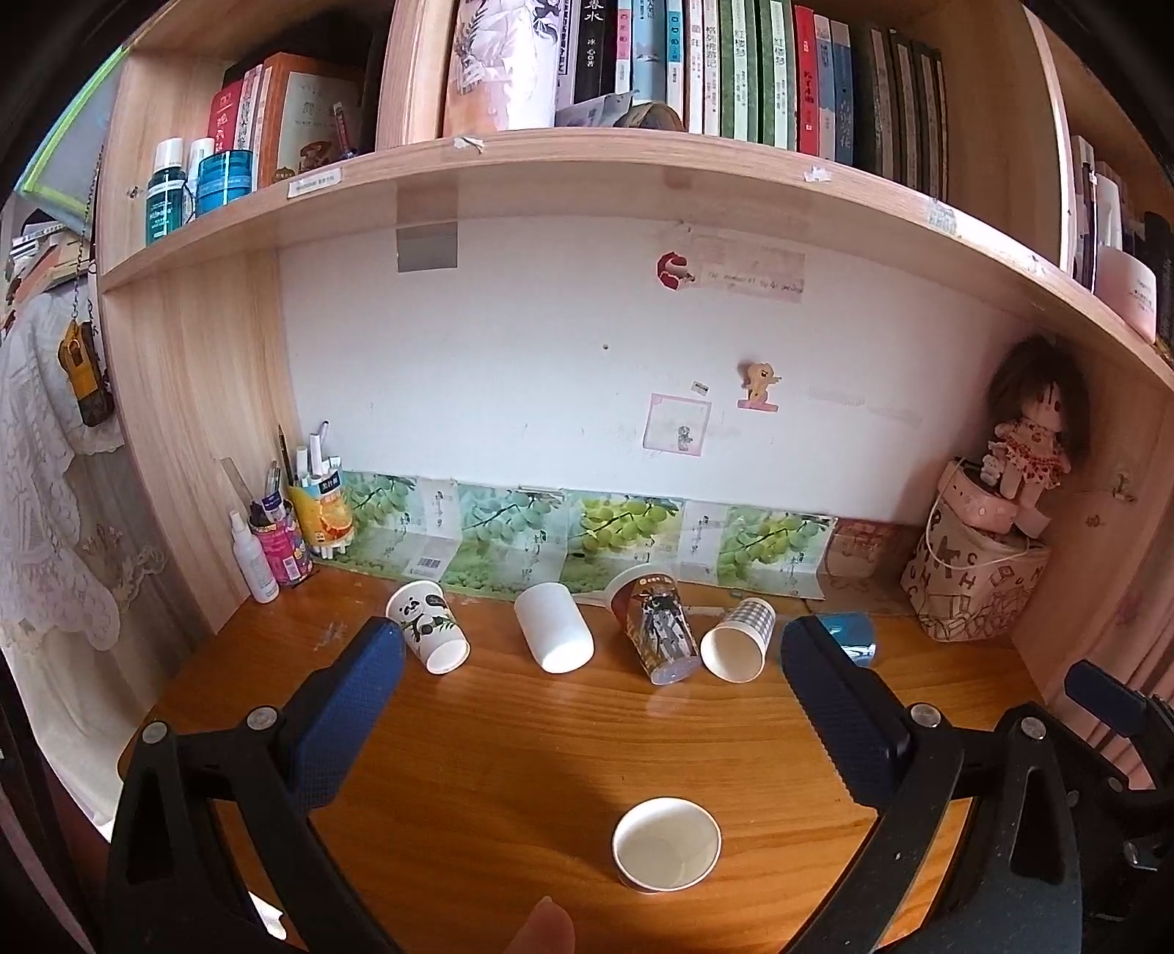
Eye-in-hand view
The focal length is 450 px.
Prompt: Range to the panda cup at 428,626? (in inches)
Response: 17 inches.

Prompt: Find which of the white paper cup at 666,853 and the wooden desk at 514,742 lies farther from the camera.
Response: The wooden desk.

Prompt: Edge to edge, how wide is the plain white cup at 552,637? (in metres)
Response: 0.06 metres.

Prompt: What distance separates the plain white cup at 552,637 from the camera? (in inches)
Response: 17 inches.

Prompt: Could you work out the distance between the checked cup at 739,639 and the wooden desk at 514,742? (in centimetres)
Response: 25 centimetres.

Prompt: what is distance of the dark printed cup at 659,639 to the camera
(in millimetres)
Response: 427 millimetres.

